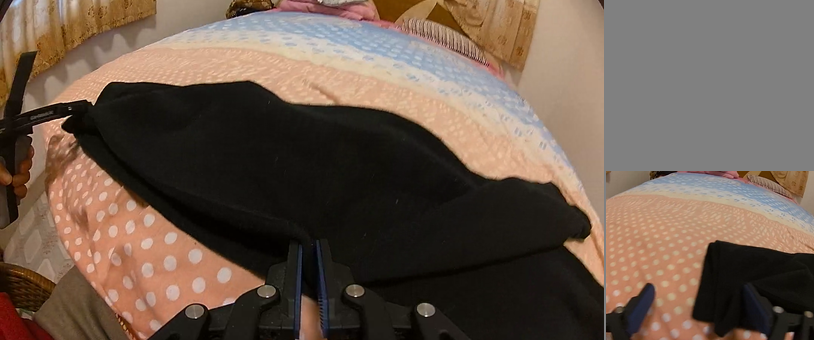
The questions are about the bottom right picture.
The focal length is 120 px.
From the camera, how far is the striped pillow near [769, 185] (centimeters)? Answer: Maybe 125.3 cm.
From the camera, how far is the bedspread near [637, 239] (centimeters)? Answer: Maybe 19.4 cm.
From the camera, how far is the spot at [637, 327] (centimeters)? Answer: Maybe 6.5 cm.
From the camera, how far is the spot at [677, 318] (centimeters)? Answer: Maybe 12.2 cm.
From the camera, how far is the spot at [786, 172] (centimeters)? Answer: Maybe 126.5 cm.
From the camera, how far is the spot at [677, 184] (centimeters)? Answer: Maybe 55.3 cm.
